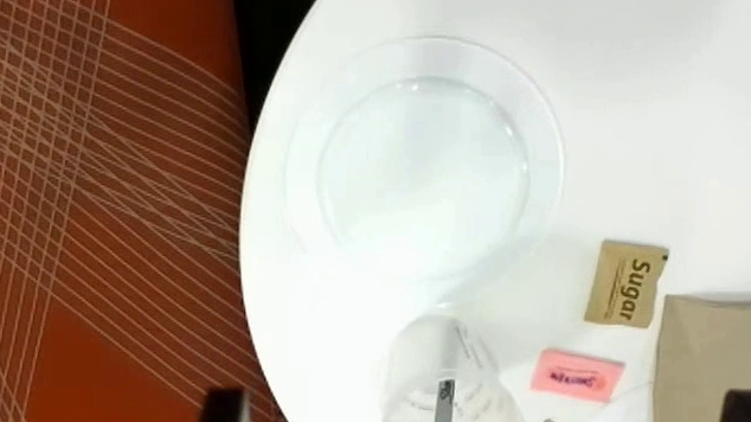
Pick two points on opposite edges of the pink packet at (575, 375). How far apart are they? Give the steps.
Actual size ≈ 6.0 cm
Opposite edges: (537, 368), (614, 384)
Size in the image = sqrt((614 - 537)^2 + (384 - 368)^2) = 79 px
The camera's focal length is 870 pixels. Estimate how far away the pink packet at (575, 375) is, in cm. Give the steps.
Depth = focal length * actual size / size in the image = 870 * 6.0 / 79 = 66.1 cm
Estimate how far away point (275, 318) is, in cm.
63.7
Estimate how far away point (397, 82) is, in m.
0.554
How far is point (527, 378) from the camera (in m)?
0.653
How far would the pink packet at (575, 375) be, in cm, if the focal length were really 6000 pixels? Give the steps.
Depth = focal length * actual size / size in the image = 6000 * 6.0 / 79 = 455.7 cm
